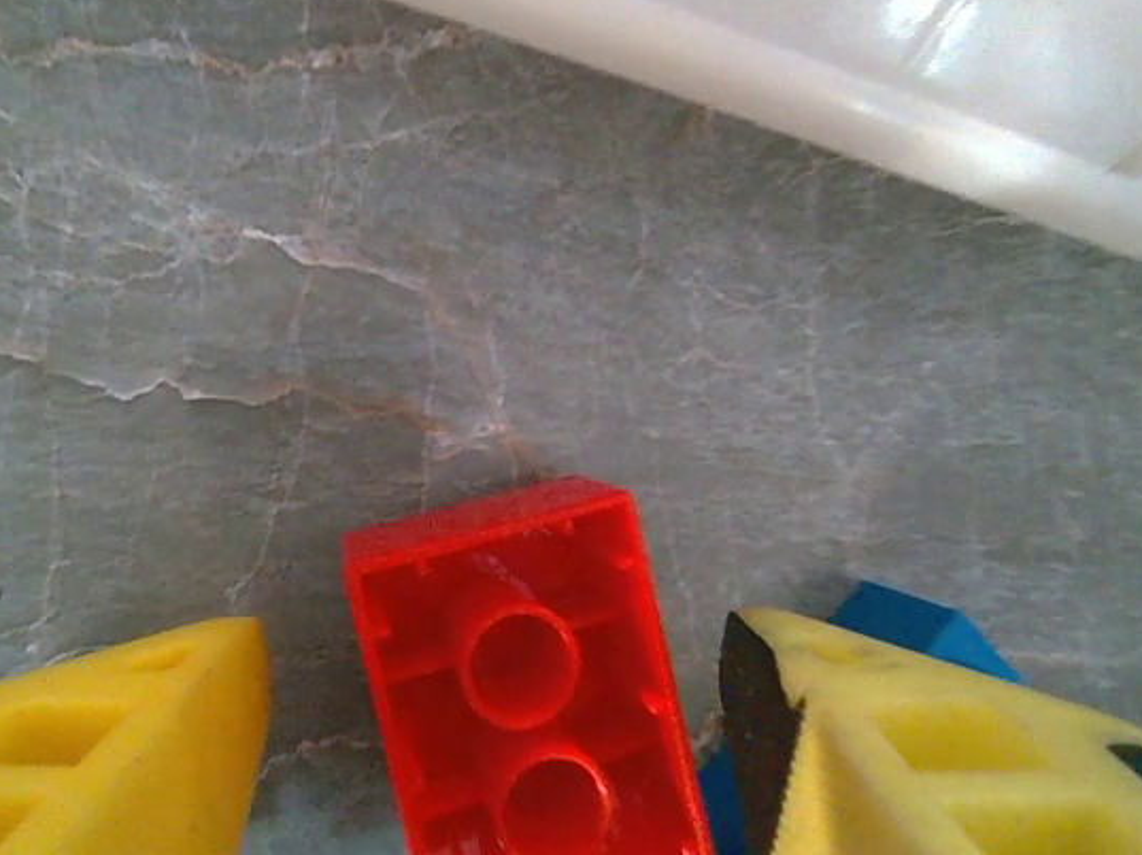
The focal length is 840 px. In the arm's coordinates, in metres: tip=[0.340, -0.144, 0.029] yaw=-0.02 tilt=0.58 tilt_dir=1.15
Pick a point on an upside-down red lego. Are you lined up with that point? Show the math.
Upside-down red lego: pixel (522, 664)
Spot straight below the gripper: (489, 656)
Offset right in the image ≈ 0.003 m
Offset up in the image ≈ 0.000 m
Image right, in the arm's axes = (cos(yaw), sin(yaw)) = (cos(-0.02), sin(-0.02)) = (1.000, -0.020)
Image up, in the arm's axes = (-sin(yaw), cos(yaw)) = (0.020, 1.000)
Move = offset right * image right + offset up * image up = 0.003 * (1.000, -0.020) + 0.000 * (0.020, 1.000) = (0.003, 0.000) m
Target = tip + move = (0.340, -0.144) + (0.003, 0.000) = (0.343, -0.144) m
Distance to move = sqrt(0.003^2 + 0.000^2) = 0.003 m
Lined up (within 0.02 m)? 0.003 < 0.02, so yes
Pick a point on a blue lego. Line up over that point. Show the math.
Blue lego: pixel (898, 619)
Spot straight below the gripper: (489, 656)
Offset right in the image ≈ 0.056 m
Offset up in the image ≈ -0.001 m
Image right, in the arm's axes = (cos(yaw), sin(yaw)) = (cos(-0.02), sin(-0.02)) = (1.000, -0.020)
Image up, in the arm's axes = (-sin(yaw), cos(yaw)) = (0.020, 1.000)
Move = offset right * image right + offset up * image up = 0.056 * (1.000, -0.020) + (-0.001) * (0.020, 1.000) = (0.056, -0.002) m
Target = tip + move = (0.340, -0.144) + (0.056, -0.002) = (0.396, -0.146) m
Distance to move = sqrt(0.056^2 + (-0.002)^2) = 0.056 m
Lined up before the move (within 0.02 m)? 0.056 >= 0.02, so no
